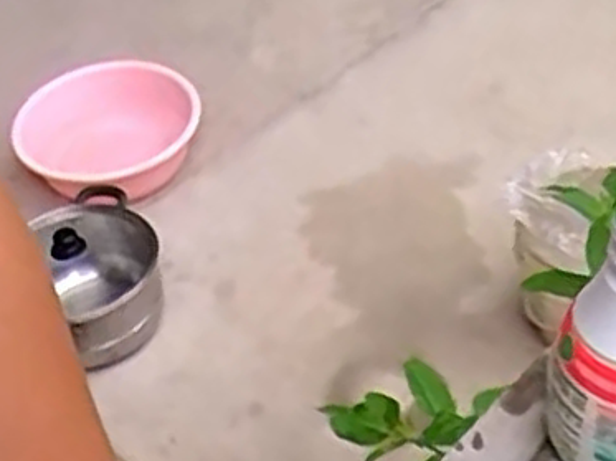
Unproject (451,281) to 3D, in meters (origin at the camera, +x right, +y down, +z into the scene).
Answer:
(0.253, 0.090, 1.838)

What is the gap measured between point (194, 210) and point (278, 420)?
0.515m

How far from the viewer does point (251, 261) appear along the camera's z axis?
6.188 ft

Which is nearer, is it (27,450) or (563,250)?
(27,450)

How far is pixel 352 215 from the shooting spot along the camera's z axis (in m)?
2.019

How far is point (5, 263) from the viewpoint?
0.303 meters

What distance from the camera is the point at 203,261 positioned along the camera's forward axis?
189.9 centimetres

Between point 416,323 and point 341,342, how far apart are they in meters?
0.210

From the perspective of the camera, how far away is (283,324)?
1798 mm

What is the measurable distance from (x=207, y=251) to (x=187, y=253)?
36mm

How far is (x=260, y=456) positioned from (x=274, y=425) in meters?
0.057

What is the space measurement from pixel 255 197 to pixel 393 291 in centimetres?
33.6

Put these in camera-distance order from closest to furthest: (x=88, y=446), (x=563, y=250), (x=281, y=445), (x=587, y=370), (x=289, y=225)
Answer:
(x=88, y=446), (x=587, y=370), (x=563, y=250), (x=281, y=445), (x=289, y=225)

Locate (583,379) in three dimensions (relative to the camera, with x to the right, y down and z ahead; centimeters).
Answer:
(12.8, 6.9, 48.1)

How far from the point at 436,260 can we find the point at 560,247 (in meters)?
0.448

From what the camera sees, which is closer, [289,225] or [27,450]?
[27,450]

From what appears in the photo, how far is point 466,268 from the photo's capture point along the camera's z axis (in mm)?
1840

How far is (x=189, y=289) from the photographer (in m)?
1.857

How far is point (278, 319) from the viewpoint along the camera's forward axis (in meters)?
1.805

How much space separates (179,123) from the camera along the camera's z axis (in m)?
2.092

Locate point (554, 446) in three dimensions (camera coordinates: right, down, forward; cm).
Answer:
(12.5, 11.0, 53.1)

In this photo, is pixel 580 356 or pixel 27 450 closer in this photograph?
pixel 27 450

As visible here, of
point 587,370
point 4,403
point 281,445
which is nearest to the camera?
point 4,403
